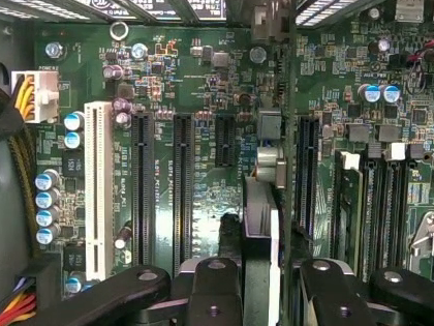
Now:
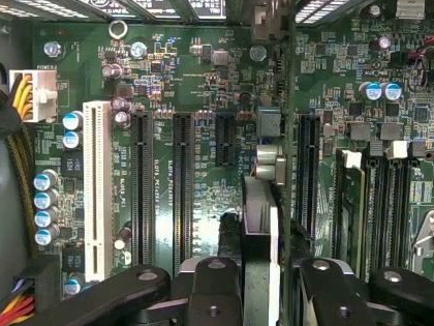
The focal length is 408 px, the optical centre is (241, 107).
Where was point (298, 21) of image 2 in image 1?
[298, 23]
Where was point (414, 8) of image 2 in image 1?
[413, 11]
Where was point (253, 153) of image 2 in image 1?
[253, 154]
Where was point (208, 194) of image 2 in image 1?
[207, 194]
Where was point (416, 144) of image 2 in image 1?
[415, 146]
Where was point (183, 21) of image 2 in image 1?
[184, 22]
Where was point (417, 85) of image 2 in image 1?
[416, 87]
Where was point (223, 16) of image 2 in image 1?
[224, 17]
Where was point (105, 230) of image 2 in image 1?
[106, 229]
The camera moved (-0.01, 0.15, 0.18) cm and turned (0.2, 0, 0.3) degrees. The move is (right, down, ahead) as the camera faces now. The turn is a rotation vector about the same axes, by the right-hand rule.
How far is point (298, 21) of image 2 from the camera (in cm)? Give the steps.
Same point in image 1: (298, 23)
Lens distortion: small
Without the rotation = (298, 23) rotated by (-0.2, 0, -0.3) degrees = (298, 24)
Disparity in y = 24 − 21 = 3 px, too small to triangulate
Estimated depth ≈ 17.6 cm
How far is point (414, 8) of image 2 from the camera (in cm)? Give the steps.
Same point in image 1: (413, 11)
Lens distortion: small
Without the rotation = (413, 11) rotated by (-0.2, 0, -0.3) degrees = (412, 12)
Disparity in y = 12 − 8 = 4 px, too small to triangulate
Estimated depth ≈ 18.4 cm
